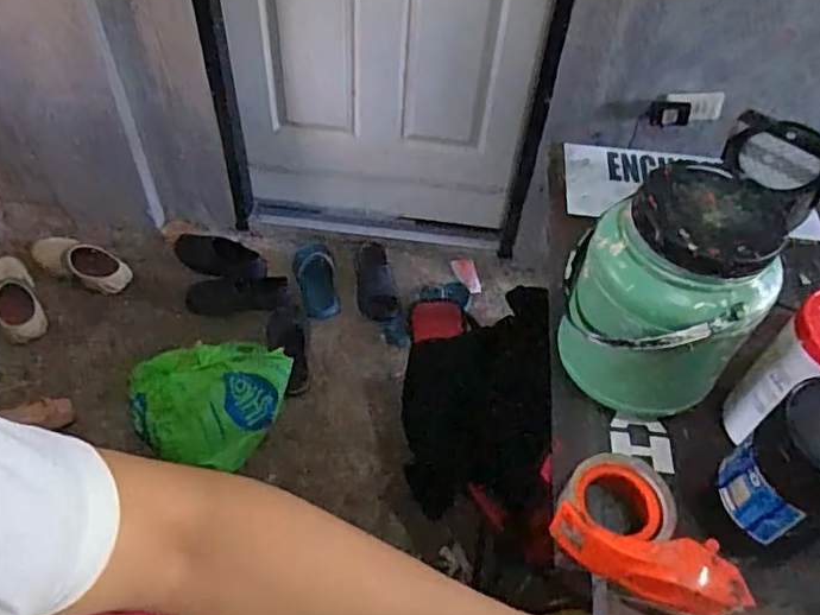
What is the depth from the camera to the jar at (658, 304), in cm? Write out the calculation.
Edge pixels: (748, 183), (588, 397)
Physical size across the line of sight ≈ 25.0 cm
Apparent size = √((748 − 588)² + (397 − 183)²) = 267 px
Focal length ≈ 660 px
Distance from the camera = focal length × physical size / apparent size = 660 × 25.0 / 267 = 61.8 cm
